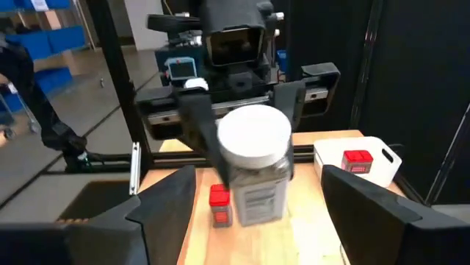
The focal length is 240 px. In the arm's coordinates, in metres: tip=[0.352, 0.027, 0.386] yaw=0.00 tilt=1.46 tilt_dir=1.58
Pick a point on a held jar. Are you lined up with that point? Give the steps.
Held jar: at (255, 165)
Where the gripper would land, going straight down: below the picture
Gap right in the picture ≈ -0.001 m
Gap up in the picture ≈ 0.033 m
Picture right, in the arm's axes = (cos(yaw), sin(yaw)) = (cos(0.00), sin(0.00)) = (1.000, 0.000)
Picture up, in the arm's axes = (-sin(yaw), cos(yaw)) = (0.000, 1.000)
Move = gap right × picture right + gap up × picture up = -0.001 × (1.000, 0.000) + 0.033 × (0.000, 1.000) = (-0.001, 0.033) m
New position = tip + move = (0.352, 0.027) + (-0.001, 0.033) = (0.351, 0.060) m
Distance to move = √((-0.001)² + 0.033²) = 0.033 m
Lined up (within 0.02 m)? 0.033 ≥ 0.02, so no
